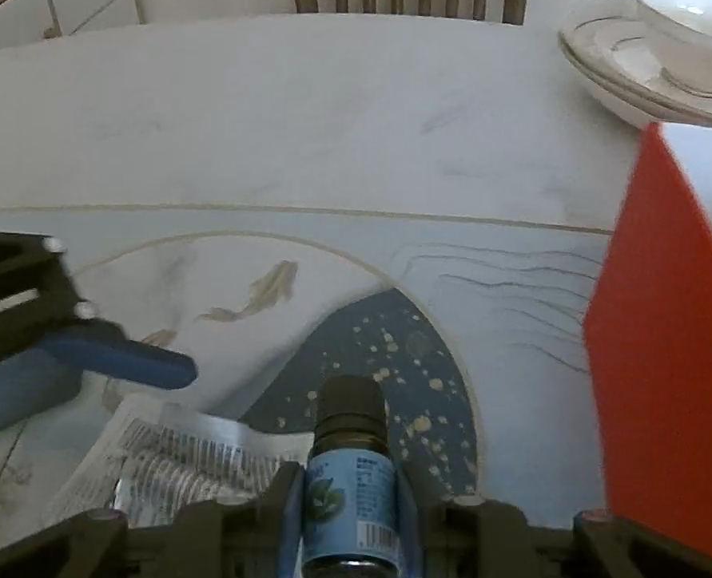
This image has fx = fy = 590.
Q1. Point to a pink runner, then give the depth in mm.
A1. No pink runner visible.

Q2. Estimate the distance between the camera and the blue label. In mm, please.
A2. 126

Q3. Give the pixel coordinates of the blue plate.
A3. Can't see any blue plate.

